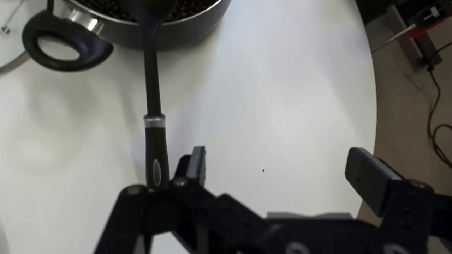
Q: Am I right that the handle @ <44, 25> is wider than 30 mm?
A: Yes
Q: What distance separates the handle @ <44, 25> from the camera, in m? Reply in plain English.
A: In camera coordinates, the handle @ <44, 25> has a depth of 0.260 m.
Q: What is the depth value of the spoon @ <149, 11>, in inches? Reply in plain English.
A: Relative to the camera, the spoon @ <149, 11> sits at a depth of 10.6 in.
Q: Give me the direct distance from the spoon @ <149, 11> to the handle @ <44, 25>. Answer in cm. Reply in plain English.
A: Taking depth into account, the spoon @ <149, 11> and the handle @ <44, 25> are 10.5 cm apart.
